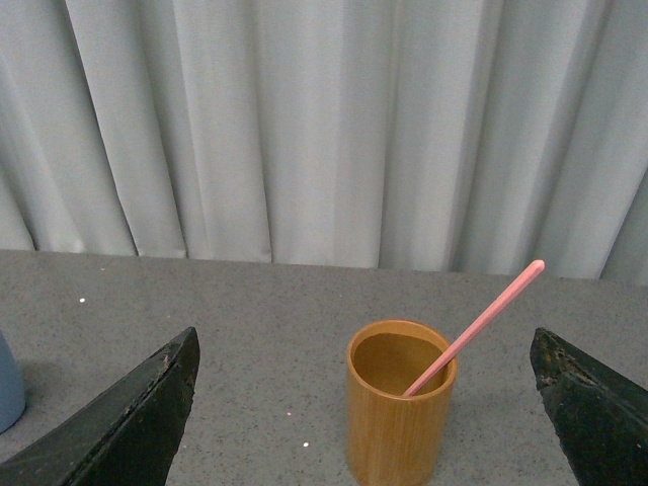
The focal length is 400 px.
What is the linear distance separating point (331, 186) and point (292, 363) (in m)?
0.252

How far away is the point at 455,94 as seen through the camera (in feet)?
1.680

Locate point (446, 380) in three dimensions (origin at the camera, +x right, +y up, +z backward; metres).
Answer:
(0.090, -0.098, -0.299)

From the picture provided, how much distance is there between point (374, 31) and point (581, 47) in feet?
0.828

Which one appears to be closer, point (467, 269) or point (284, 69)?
point (284, 69)

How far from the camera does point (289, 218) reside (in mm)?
634

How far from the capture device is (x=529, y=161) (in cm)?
56.3

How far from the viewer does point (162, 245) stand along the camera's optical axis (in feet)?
2.139

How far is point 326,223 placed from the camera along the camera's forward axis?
0.611 meters

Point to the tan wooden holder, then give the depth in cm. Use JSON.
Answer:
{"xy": [400, 402], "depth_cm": 27.8}

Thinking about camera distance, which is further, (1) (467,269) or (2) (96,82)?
(1) (467,269)

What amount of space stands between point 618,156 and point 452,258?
265 mm

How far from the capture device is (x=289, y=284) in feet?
1.980

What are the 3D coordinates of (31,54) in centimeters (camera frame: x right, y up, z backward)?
(-37.1, 24.6, -50.6)

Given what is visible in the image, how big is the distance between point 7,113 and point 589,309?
881 millimetres

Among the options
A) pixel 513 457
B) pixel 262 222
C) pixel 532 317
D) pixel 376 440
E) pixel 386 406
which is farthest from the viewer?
pixel 262 222

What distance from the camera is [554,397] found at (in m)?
0.090

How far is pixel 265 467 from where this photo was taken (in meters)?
0.363
